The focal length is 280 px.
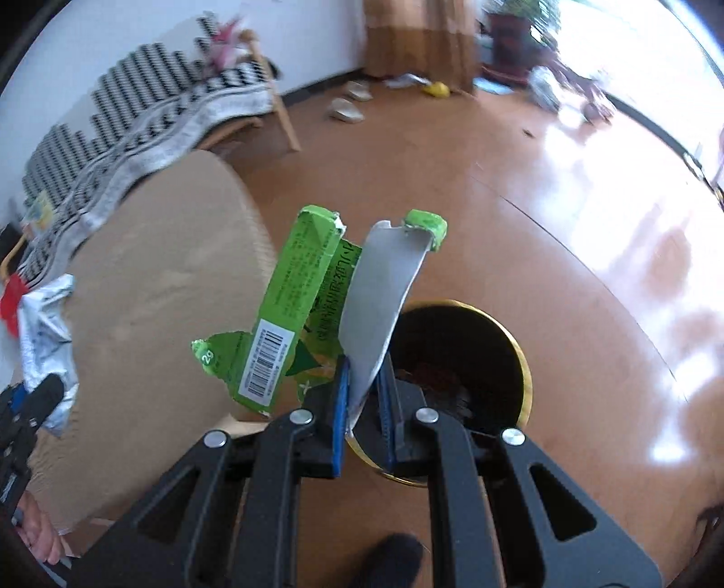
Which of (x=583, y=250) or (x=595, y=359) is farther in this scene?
(x=583, y=250)

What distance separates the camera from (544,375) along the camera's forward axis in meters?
0.51

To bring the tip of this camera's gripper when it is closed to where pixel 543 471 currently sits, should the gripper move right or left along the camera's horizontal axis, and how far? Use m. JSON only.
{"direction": "right", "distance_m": 0.046}

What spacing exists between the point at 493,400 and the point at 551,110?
1798mm

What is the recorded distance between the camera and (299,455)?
0.07 metres

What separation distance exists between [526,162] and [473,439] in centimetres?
116.6

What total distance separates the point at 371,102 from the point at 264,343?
5.425 feet

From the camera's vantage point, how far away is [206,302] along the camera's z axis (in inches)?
7.93

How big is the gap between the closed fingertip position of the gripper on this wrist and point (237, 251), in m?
0.16

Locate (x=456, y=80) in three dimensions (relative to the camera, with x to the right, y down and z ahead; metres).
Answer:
(0.551, -1.274, 1.198)

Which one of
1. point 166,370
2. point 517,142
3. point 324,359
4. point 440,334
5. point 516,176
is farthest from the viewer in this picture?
point 517,142

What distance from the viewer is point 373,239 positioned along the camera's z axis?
119mm

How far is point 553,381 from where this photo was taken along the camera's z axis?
0.50 meters

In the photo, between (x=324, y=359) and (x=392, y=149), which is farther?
(x=392, y=149)

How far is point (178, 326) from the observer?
0.20 metres

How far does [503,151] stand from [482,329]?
3.106 feet

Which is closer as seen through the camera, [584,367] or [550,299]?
[584,367]

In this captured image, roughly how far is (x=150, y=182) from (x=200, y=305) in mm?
389

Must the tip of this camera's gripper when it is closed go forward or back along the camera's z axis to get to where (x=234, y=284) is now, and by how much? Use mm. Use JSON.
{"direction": "forward", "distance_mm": 76}

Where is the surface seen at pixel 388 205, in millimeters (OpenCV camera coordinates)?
(79, -285, 837)

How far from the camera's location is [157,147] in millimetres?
682

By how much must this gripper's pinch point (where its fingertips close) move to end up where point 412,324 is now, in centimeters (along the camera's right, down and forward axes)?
(7.0, 0.3, 26.8)

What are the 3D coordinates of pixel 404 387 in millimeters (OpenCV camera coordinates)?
(15, 33, 98)

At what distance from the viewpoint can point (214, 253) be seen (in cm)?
22.8

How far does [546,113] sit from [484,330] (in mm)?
1650

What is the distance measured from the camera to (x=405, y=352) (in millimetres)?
472

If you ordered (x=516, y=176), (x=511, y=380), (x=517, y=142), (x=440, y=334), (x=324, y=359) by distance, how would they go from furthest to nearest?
(x=517, y=142) → (x=516, y=176) → (x=440, y=334) → (x=511, y=380) → (x=324, y=359)
